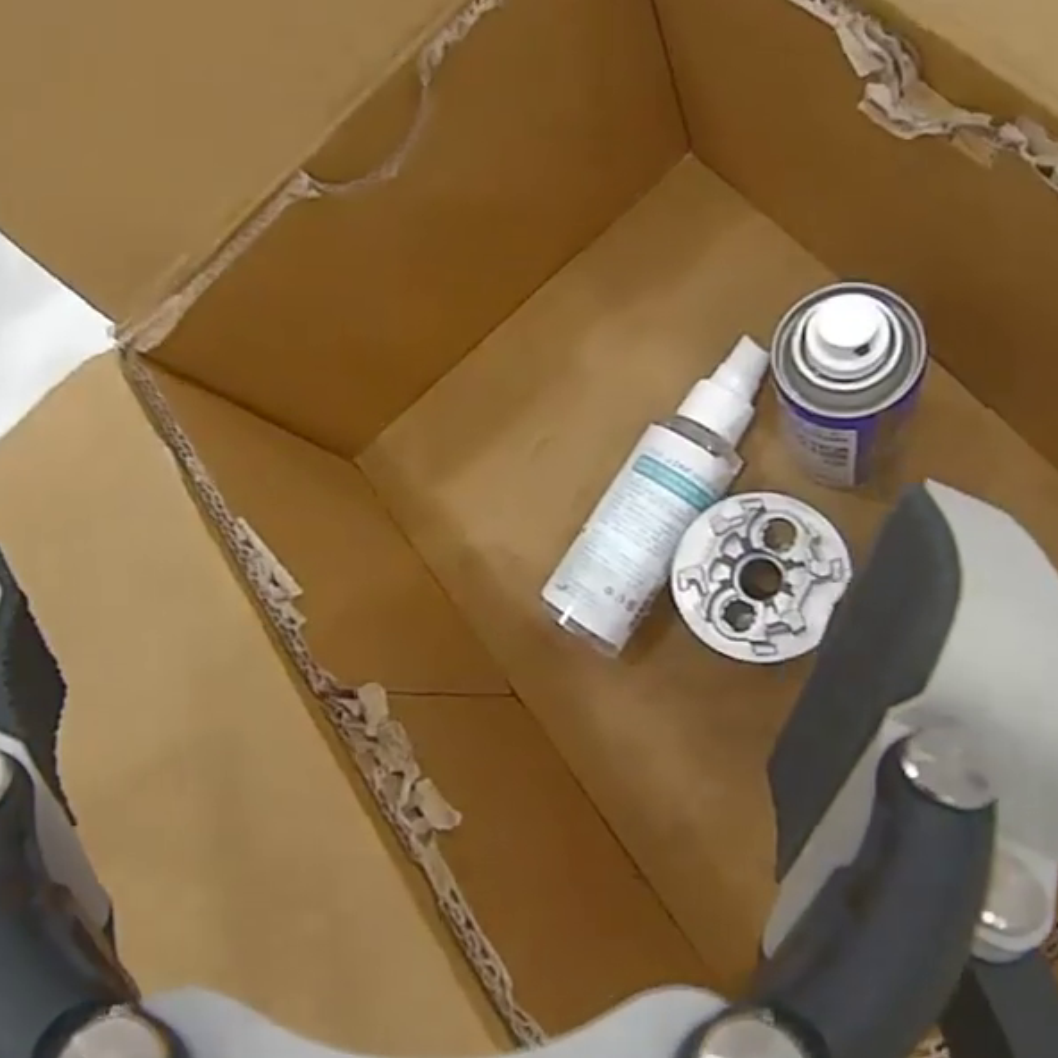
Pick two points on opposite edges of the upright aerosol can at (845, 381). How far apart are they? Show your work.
Actual size ≈ 4.6 cm
Opposite edges: (769, 356), (915, 405)
Size in the image = √((915 - 769)² + (405 - 356)²) = 154 px
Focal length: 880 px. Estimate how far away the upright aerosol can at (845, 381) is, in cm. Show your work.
Distance from the camera = focal length × actual size / size in the image = 880 × 4.6 / 154 = 26.3 cm
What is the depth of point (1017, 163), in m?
0.20
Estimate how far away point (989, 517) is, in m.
0.09
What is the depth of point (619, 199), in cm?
39.1
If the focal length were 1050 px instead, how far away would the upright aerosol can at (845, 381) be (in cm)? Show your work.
Distance from the camera = focal length × actual size / size in the image = 1050 × 4.6 / 154 = 31.4 cm
